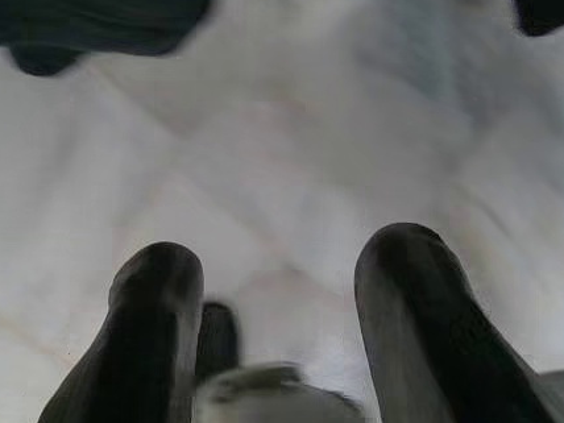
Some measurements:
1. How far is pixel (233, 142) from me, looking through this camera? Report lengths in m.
0.615 meters.
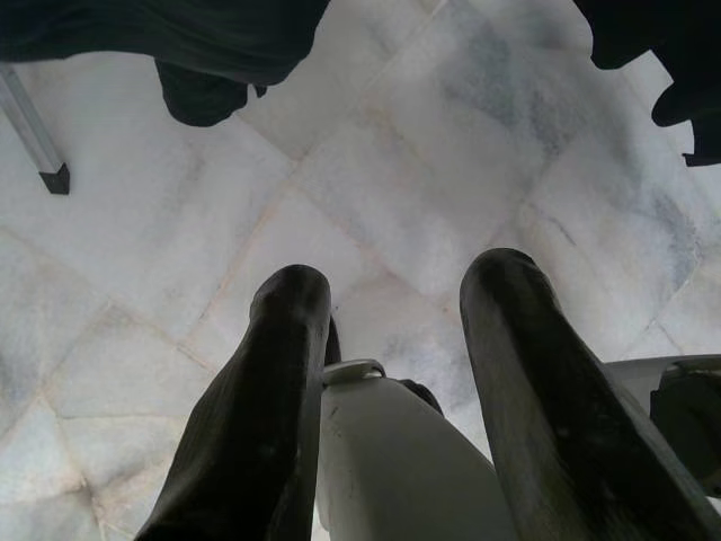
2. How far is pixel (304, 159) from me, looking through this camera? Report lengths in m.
0.600 meters.
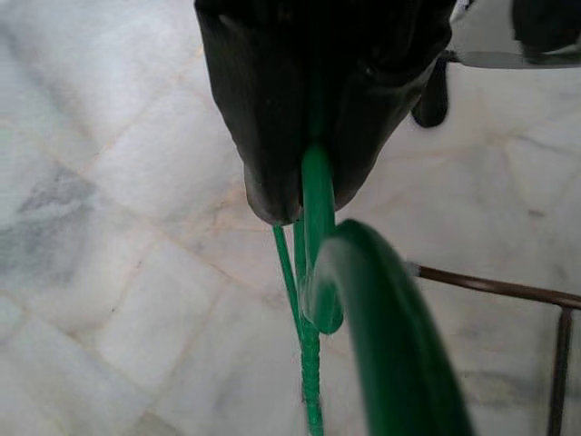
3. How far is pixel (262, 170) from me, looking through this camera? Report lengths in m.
0.072 meters.
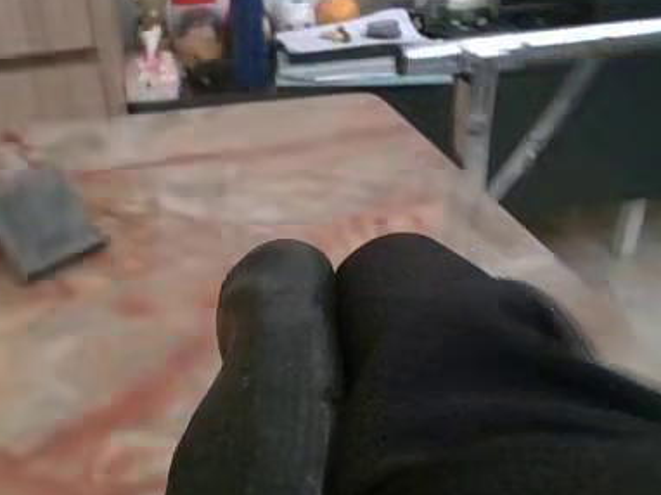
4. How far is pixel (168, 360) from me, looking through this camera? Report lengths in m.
0.328 meters.
